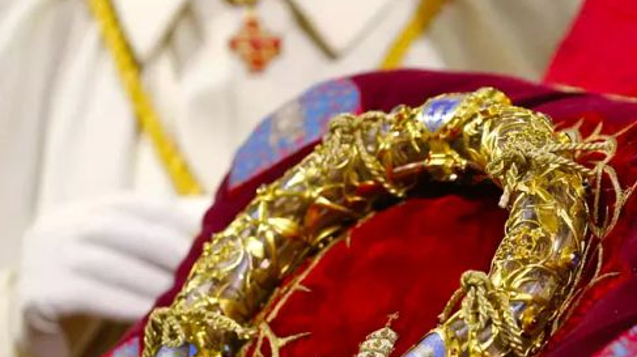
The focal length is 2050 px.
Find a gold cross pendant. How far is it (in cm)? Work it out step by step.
Location: (255, 45)
Edges: (245, 17), (266, 67)
Apparent size = sqrt((266 - 245)**2 + (67 - 17)**2) = 54 px
Real size ~ 4.0 cm
Distance from the camera = focal length * real size / apparent size = 2050 * 4.0 / 54 = 151.9 cm
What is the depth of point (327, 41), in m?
1.527
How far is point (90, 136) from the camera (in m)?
1.517
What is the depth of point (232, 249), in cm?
108.7
